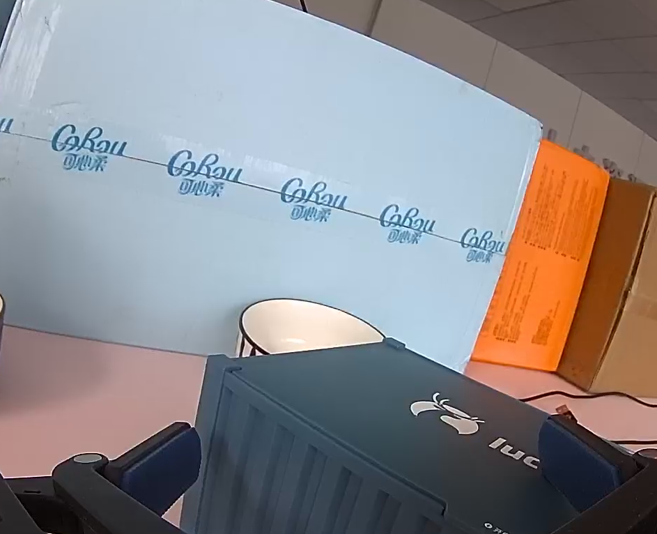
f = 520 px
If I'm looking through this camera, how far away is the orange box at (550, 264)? 63.8 cm
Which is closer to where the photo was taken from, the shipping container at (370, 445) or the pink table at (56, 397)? The shipping container
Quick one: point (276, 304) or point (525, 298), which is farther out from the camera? Point (525, 298)
